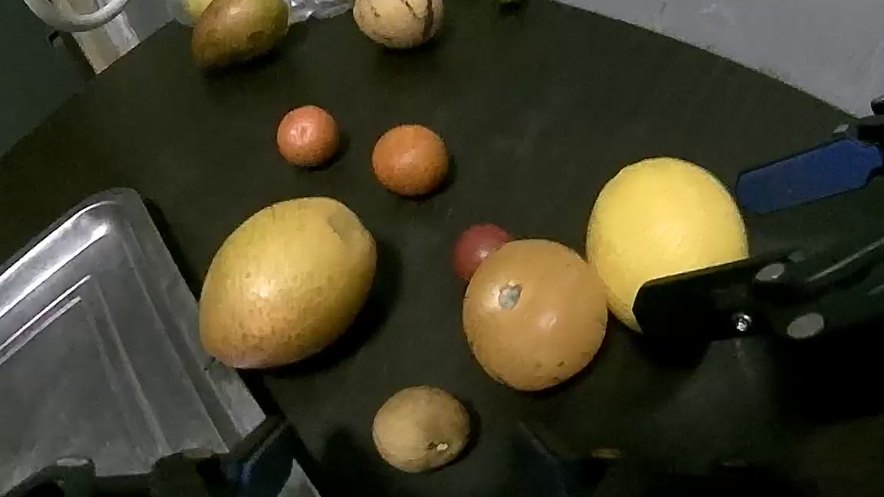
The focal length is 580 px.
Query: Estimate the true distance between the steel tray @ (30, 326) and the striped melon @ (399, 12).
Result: 265 millimetres
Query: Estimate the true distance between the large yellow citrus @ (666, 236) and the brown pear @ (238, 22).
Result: 286 millimetres
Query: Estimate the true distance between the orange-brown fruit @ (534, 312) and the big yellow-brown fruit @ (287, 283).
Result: 79 millimetres
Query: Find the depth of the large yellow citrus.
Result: 159 millimetres
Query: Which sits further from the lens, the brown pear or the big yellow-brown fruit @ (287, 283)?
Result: the brown pear
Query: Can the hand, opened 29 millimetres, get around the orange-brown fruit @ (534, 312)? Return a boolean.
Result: false
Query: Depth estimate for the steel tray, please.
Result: 262 millimetres
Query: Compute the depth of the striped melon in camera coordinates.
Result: 295 millimetres
